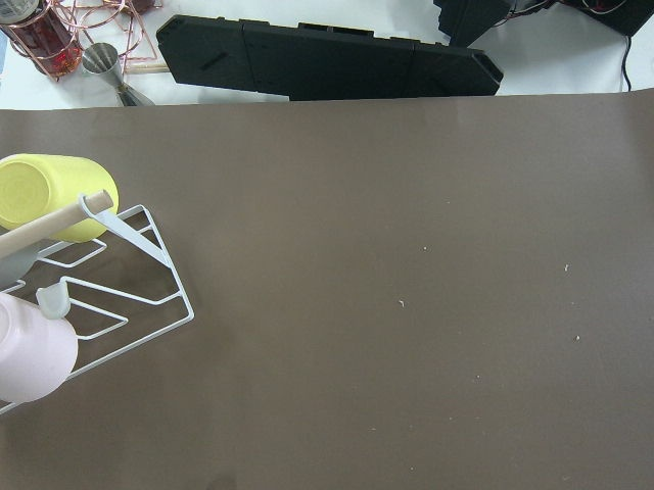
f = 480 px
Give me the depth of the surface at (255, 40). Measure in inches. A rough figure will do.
That's 20 inches.
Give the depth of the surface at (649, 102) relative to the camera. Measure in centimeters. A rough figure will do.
It's 54 centimeters away.
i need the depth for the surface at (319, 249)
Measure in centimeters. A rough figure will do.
Estimated at 49 centimeters.
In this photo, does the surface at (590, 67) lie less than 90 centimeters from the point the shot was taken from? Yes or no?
yes
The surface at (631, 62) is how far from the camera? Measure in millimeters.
It's 680 millimeters away.
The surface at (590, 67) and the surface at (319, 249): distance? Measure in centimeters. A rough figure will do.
Somewhere around 50 centimeters.
